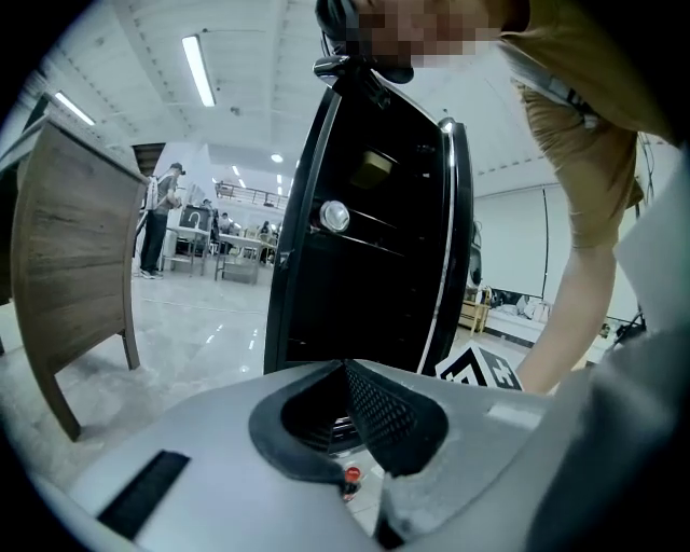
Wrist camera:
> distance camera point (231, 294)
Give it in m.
1.79 metres.
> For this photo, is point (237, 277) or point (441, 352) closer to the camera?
Point (441, 352).
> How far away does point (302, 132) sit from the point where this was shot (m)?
2.34 metres.
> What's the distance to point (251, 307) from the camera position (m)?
1.53 metres.
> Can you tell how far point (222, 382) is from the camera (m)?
0.52 metres.
